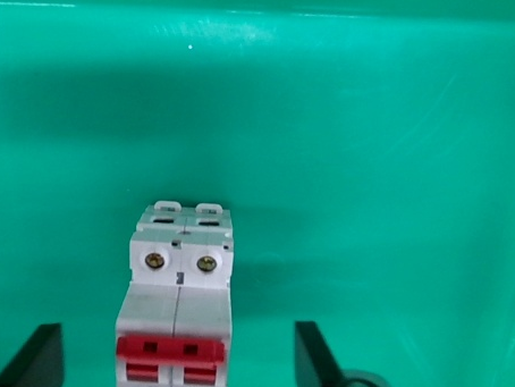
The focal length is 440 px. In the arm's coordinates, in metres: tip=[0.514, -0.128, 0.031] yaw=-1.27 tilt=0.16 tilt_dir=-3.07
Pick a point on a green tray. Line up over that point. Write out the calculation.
Green tray: pixel (385, 127)
Where the gripper would land: (178, 334)
Offset right in the image ≈ 0.082 m
Offset up in the image ≈ 0.072 m
Image right, in the arm's axes = (cos(yaw), sin(yaw)) = (cos(-1.27), sin(-1.27)) = (0.296, -0.955)
Image up, in the arm's axes = (-sin(yaw), cos(yaw)) = (0.955, 0.296)
Move = offset right × image right + offset up × image up = 0.082 × (0.296, -0.955) + 0.072 × (0.955, 0.296) = (0.093, -0.057) m
Goal = tip + move = (0.514, -0.128) + (0.093, -0.057) = (0.607, -0.185) m
Length of the move = √(0.093² + (-0.057)²) = 0.109 m
Lined up before moving (within 0.02 m)? 0.109 ≥ 0.02, so no
